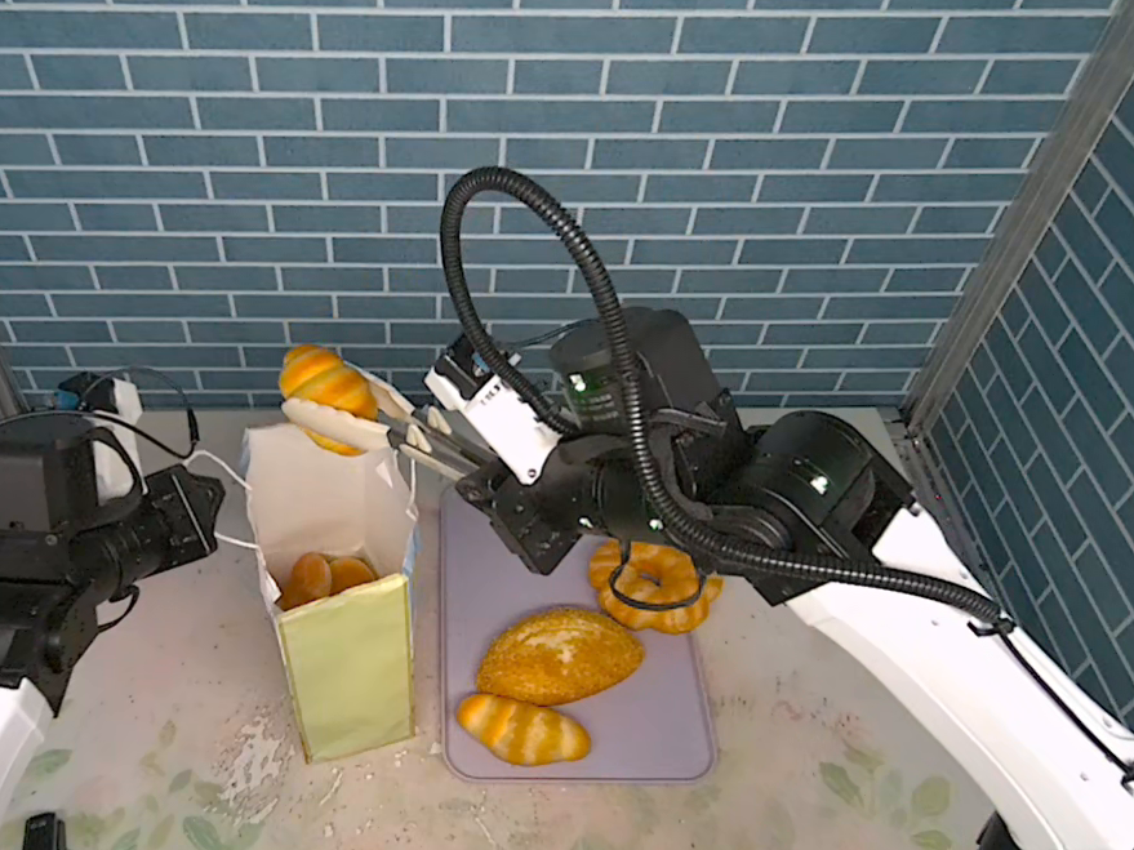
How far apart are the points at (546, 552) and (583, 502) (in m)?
0.060
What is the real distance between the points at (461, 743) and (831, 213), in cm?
71.2
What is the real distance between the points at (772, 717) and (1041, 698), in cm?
56.4
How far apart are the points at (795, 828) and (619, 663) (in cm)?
22.1
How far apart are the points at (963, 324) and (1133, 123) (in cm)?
28.6
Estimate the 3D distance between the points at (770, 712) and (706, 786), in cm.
11.4
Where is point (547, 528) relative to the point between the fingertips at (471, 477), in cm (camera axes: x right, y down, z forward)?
4.3, 3.3, -8.6
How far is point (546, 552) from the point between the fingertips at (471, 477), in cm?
10.7
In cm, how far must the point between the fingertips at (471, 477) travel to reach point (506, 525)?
10.8
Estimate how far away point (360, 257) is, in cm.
110.2
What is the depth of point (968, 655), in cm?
42.8
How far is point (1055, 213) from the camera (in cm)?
102.5
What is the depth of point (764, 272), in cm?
112.1
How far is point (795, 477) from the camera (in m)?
0.433
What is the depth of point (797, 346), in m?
1.213
